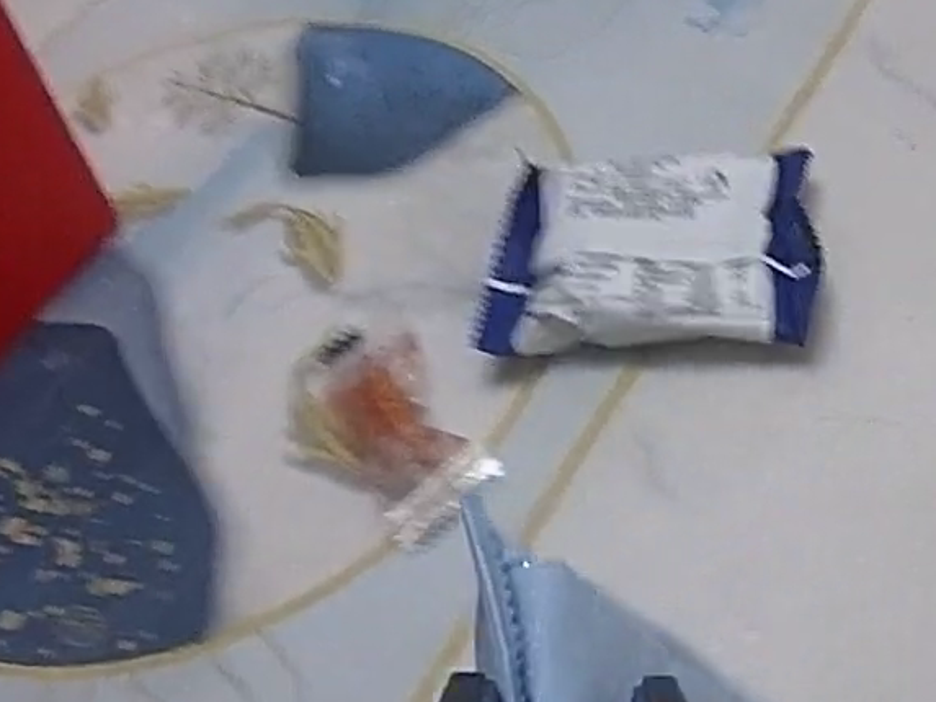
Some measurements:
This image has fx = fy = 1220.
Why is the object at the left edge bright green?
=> It isn't green; the object at the left edge is bright red.
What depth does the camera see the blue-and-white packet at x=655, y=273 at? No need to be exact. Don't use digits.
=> Two hundred eighty-seven millimetres
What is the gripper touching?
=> The tip of the light blue gripper appears to be at or touching the clear end of a small wrapper with an orange-red middle.
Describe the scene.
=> A light blue gripper reaches over a pale surface patterned with blue shapes and yellowish lines. A small, partly clear wrapper with an orange-red middle lies near its tip, and a white packet with dark blue ends sits to the upper right. Part of a bright red object shows at the left edge.
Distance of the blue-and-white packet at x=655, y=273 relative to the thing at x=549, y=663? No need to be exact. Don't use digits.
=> One hundred fifty-six millimetres
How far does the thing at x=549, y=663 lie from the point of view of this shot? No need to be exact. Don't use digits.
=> One hundred forty-six millimetres
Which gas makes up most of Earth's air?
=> Nitrogen
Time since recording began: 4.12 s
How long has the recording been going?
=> The recording has been going for 4.12 seconds.
